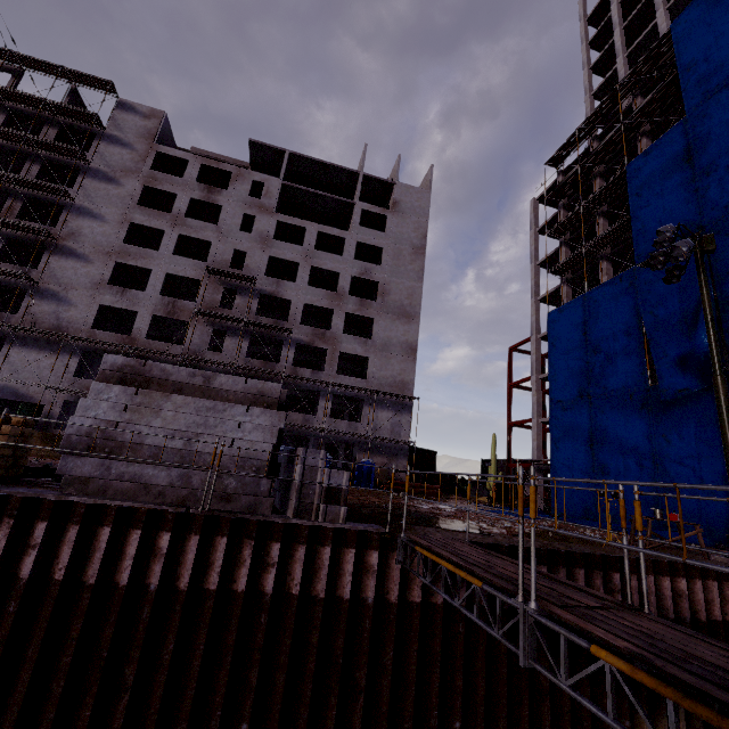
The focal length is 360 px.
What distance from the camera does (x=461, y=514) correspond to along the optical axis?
16.8 m

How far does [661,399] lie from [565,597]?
67.8 ft

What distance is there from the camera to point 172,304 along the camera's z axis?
102ft

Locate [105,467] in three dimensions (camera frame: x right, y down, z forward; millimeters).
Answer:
(-5168, 2056, 7270)

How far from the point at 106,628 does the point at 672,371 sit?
25019 millimetres

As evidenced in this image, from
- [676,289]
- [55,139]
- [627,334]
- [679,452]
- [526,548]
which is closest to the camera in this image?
[526,548]

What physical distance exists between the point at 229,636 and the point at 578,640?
5950 millimetres

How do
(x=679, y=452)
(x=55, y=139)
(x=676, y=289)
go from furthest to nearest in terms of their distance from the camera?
(x=55, y=139) → (x=676, y=289) → (x=679, y=452)

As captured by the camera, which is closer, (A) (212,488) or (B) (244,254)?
(A) (212,488)

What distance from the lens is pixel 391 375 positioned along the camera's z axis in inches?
1350

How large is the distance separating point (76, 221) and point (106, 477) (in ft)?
111

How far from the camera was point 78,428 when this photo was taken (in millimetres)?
7367

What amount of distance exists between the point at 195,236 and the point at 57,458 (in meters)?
22.4

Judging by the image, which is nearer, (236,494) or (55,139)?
(236,494)

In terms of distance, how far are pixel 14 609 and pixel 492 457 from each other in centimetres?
3293

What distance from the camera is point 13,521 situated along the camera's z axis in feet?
20.4

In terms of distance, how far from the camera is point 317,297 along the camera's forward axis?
34.5 meters

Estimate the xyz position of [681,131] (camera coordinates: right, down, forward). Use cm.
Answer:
(1913, -1405, 2198)

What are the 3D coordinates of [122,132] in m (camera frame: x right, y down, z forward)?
(-22.58, -21.62, 34.00)

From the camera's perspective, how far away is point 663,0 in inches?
1282

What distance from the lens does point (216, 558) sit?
22.2 ft

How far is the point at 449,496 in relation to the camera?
36.8m

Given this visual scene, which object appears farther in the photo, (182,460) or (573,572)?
(573,572)
